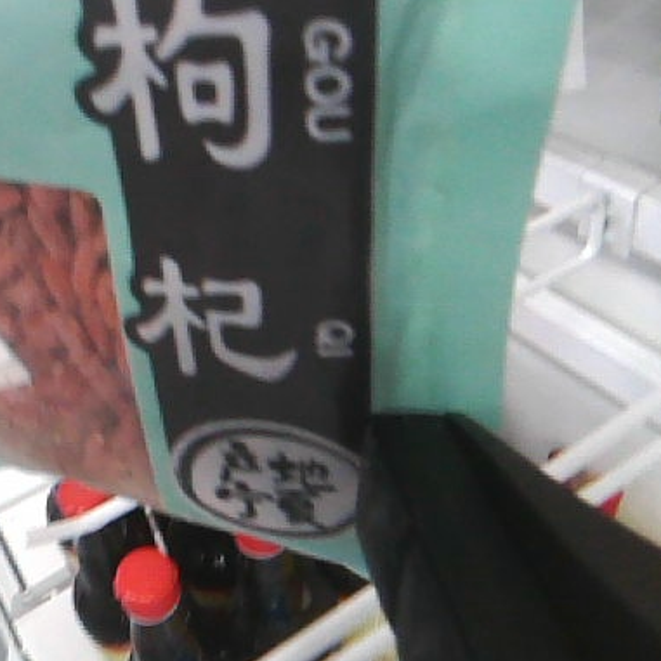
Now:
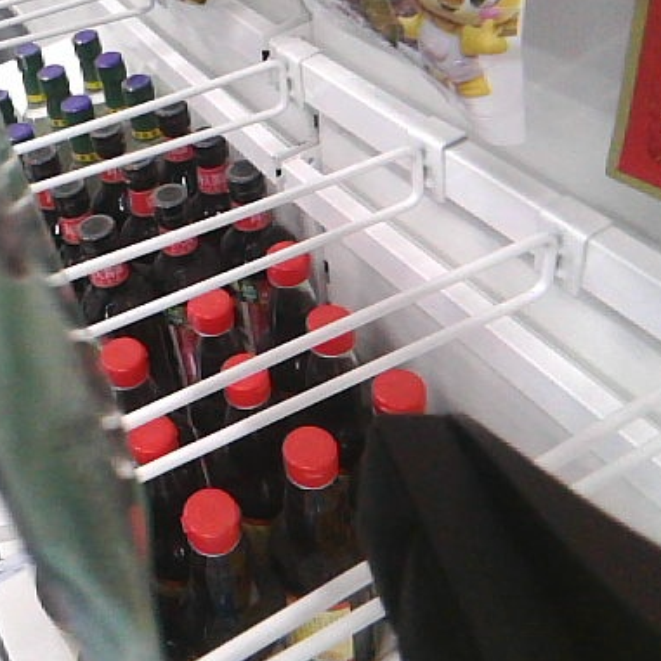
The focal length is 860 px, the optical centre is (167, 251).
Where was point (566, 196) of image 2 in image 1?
[608, 159]
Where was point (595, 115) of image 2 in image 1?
[640, 73]
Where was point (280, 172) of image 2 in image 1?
hidden
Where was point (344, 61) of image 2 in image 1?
hidden
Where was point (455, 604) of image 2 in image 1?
on the gripper
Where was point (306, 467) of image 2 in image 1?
hidden
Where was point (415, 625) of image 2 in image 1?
on the gripper
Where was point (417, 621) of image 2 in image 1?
on the gripper
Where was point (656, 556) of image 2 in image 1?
on the gripper
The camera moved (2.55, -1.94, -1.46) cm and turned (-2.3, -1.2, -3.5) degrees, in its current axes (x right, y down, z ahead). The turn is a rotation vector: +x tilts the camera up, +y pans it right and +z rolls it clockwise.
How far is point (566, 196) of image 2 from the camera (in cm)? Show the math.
Same point in image 1: (608, 159)
Lens distortion: too large to triangulate
Depth ≈ 40.0 cm
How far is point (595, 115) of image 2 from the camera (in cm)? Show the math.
Same point in image 1: (640, 73)
Lens distortion: too large to triangulate
Depth ≈ 37.5 cm
